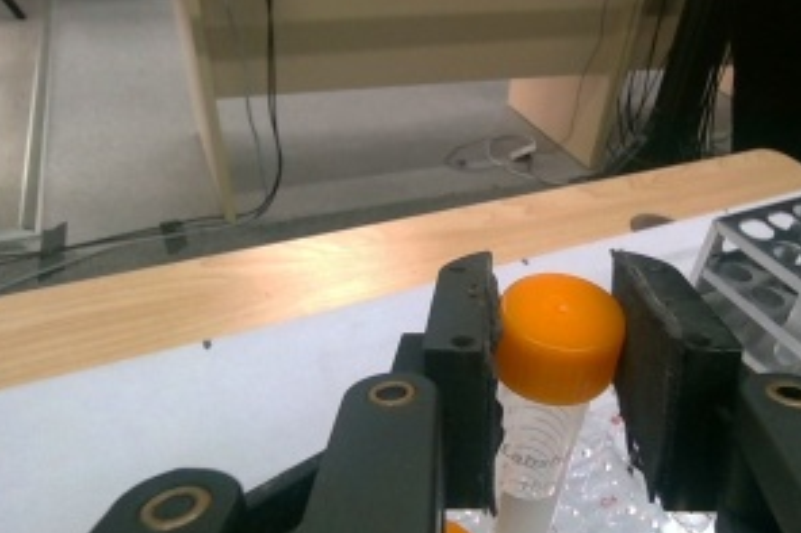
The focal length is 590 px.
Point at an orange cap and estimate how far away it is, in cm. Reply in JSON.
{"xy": [561, 317], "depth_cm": 9.6}
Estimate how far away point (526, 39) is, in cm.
158.0
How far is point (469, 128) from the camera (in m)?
2.206
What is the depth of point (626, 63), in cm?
172.8
